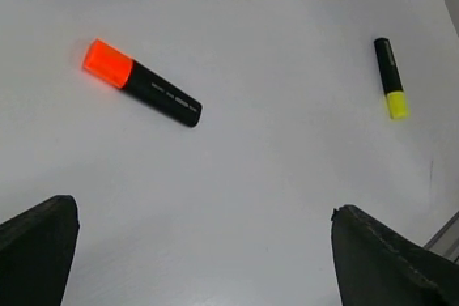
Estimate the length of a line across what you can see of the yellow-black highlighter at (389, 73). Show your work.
Physical size ≈ 10.4 cm
Edge pixels: (381, 38), (401, 118)
Size in the image = √((401 − 381)² + (118 − 38)²) = 82 px
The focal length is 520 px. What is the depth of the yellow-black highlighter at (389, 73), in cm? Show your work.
Distance = focal length × physical size / size in the image = 520 × 10.4 / 82 = 66.0 cm
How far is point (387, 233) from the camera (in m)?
0.116
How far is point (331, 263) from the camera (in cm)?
51.3
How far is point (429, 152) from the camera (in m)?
0.679
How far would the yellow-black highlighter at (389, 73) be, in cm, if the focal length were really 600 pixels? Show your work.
Distance = focal length × physical size / size in the image = 600 × 10.4 / 82 = 76.1 cm
